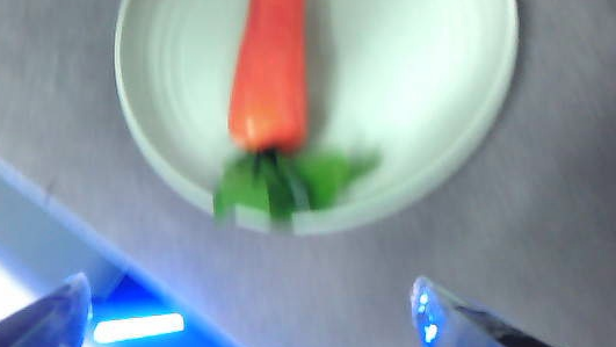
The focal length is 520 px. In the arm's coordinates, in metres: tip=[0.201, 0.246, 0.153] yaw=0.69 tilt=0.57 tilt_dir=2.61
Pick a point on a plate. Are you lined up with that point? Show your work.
Plate: at (413, 16)
Going straight down, the gripper lands at: (309, 284)
Error right in the picture: about 0.055 m
Error up in the picture: about 0.139 m
Picture right, in the arm's axes = (cos(yaw), sin(yaw)) = (cos(0.69), sin(0.69)) = (0.771, 0.637)
Picture up, in the arm's axes = (-sin(yaw), cos(yaw)) = (-0.637, 0.771)
Move = error right * picture right + error up * picture up = 0.055 * (0.771, 0.637) + 0.139 * (-0.637, 0.771) = (-0.046, 0.142) m
Target = tip + move = (0.201, 0.246) + (-0.046, 0.142) = (0.155, 0.388) m
Length of the move = sqrt((-0.046)^2 + 0.142^2) = 0.149 m
Lined up (within 0.02 m)? 0.149 >= 0.02, so no
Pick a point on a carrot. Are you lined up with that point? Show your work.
Carrot: at (269, 89)
Going straight down, the gripper lands at: (309, 284)
Error right in the picture: about -0.015 m
Error up in the picture: about 0.092 m
Picture right, in the arm's axes = (cos(yaw), sin(yaw)) = (cos(0.69), sin(0.69)) = (0.771, 0.637)
Picture up, in the arm's axes = (-sin(yaw), cos(yaw)) = (-0.637, 0.771)
Move = error right * picture right + error up * picture up = -0.015 * (0.771, 0.637) + 0.092 * (-0.637, 0.771) = (-0.070, 0.061) m
Target = tip + move = (0.201, 0.246) + (-0.070, 0.061) = (0.131, 0.307) m
Length of the move = sqrt((-0.070)^2 + 0.061^2) = 0.093 m
Lined up (within 0.02 m)? 0.093 >= 0.02, so no
